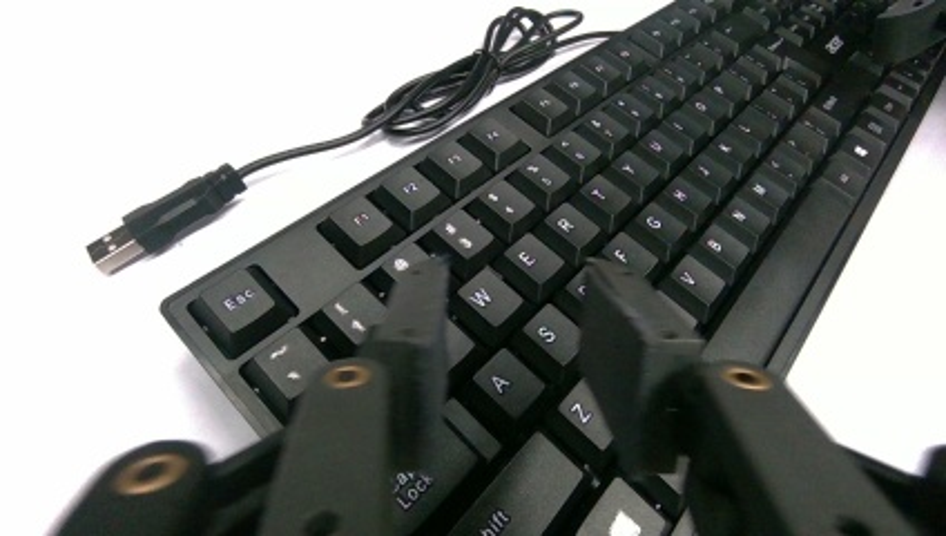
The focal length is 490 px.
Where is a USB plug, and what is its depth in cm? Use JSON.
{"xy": [161, 217], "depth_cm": 14.1}
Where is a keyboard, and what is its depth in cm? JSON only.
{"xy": [688, 159], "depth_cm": 18.3}
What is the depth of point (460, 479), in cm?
10.5
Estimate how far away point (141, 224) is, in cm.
14.0
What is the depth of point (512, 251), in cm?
13.9
